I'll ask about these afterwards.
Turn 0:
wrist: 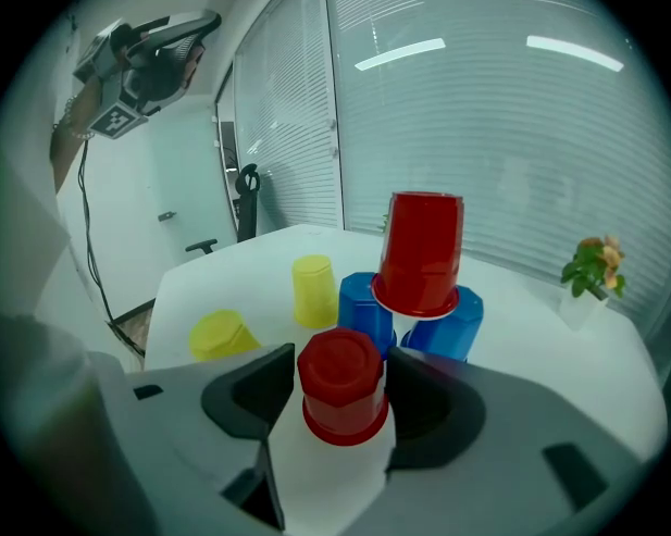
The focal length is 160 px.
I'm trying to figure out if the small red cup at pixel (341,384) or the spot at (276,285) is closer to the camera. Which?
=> small red cup at pixel (341,384)
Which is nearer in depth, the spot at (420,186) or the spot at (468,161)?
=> spot at (468,161)
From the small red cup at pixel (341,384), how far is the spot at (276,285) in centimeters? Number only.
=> 25.8
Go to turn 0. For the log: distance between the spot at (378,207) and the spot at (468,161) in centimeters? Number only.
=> 27.5
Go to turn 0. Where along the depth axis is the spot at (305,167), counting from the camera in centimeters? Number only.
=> 63.2
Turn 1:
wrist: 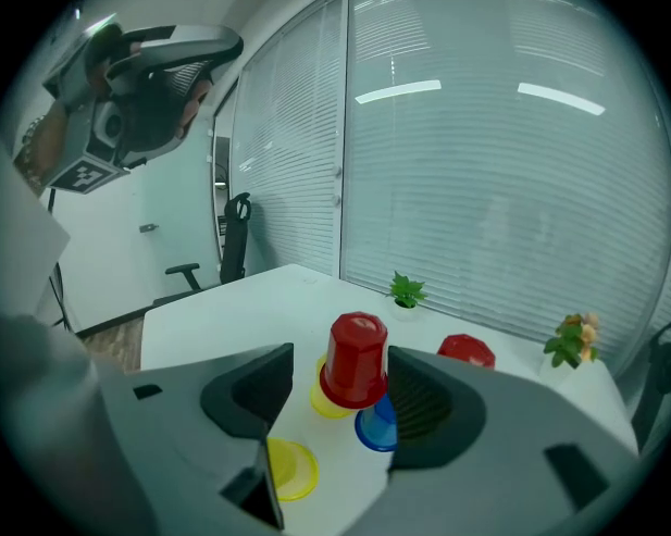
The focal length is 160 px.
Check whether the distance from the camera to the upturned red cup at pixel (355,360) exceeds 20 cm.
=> No.
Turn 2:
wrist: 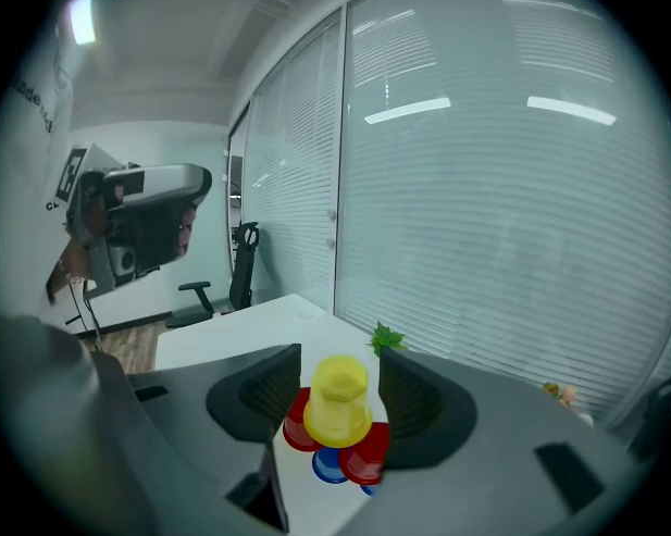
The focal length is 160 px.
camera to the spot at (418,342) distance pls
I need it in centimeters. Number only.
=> 41.6
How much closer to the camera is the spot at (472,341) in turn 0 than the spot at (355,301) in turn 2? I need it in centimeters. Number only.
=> 45.6
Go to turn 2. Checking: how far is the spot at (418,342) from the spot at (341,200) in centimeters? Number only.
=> 50.2
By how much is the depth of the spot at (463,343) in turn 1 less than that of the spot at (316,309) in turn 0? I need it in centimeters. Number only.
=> 8.9
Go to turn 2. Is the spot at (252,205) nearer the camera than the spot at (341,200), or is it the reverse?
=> spot at (341,200)
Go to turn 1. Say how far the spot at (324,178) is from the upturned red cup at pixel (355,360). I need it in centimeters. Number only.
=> 59.1
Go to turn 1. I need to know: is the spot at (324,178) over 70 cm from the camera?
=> No.
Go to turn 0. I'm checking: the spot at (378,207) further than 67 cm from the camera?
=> No.
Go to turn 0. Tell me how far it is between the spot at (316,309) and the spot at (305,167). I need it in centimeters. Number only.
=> 65.8
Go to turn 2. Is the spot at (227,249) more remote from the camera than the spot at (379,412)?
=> Yes.
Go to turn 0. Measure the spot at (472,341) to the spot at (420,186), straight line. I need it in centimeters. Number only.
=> 39.9
